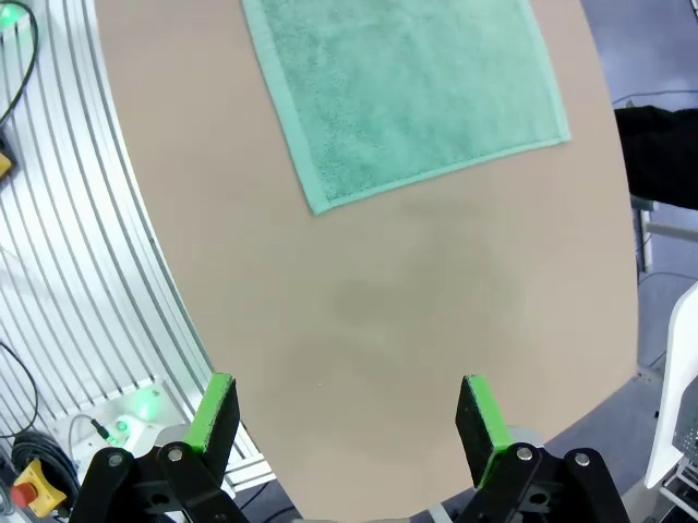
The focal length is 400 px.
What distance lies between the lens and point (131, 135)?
1.038 ft

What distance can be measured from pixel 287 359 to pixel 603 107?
1.720ft

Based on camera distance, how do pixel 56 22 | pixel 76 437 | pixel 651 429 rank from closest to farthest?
pixel 56 22
pixel 76 437
pixel 651 429

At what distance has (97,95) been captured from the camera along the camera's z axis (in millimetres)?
407

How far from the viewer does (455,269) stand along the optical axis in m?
0.42

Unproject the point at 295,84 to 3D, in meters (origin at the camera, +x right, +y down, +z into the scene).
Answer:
(-0.053, -0.176, 0.344)

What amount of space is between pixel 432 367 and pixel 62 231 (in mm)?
512

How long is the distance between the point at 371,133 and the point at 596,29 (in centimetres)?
184.3

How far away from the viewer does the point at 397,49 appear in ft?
1.18

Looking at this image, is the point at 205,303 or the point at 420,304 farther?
the point at 420,304

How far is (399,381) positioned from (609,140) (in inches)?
17.07

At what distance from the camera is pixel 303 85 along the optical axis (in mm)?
346

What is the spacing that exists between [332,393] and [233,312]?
0.14 m

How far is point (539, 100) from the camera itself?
1.340ft

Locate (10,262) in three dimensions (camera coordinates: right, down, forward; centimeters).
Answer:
(-49.3, -1.2, 41.7)

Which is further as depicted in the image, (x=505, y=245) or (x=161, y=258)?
(x=161, y=258)

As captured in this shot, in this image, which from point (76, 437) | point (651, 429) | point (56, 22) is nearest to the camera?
point (56, 22)

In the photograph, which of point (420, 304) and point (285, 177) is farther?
point (420, 304)

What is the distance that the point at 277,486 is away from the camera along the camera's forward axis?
1.44 meters

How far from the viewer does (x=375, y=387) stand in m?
0.43

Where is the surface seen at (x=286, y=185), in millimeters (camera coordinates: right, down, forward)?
(-61, -80, 364)

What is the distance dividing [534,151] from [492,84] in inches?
3.76

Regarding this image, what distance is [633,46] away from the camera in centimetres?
145.1
